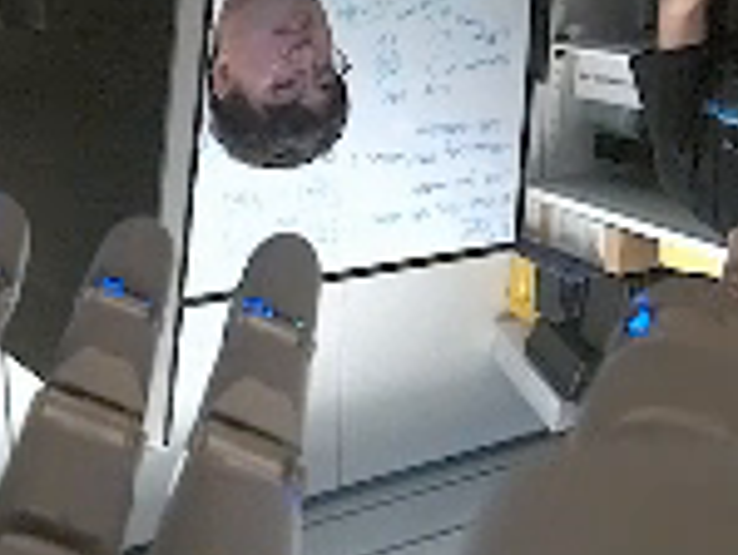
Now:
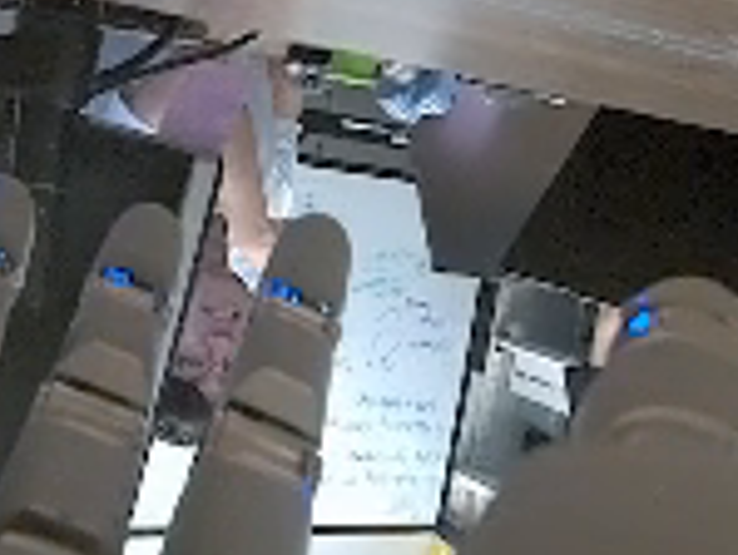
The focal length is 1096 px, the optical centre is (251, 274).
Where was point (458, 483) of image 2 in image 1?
[533, 199]
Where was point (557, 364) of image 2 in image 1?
[623, 57]
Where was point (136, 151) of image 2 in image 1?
out of view
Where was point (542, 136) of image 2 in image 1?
out of view
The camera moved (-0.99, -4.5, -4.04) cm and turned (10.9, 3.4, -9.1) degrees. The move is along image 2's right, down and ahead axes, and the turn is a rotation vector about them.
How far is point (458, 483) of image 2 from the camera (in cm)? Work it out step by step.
Match in image 1: (533, 199)
Lens distortion: small, but non-square pixels can throw off triangulation
Depth ≈ 284.9 cm
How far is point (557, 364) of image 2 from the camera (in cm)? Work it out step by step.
Match in image 1: (623, 57)
Lens distortion: small, but non-square pixels can throw off triangulation
Depth ≈ 268.6 cm
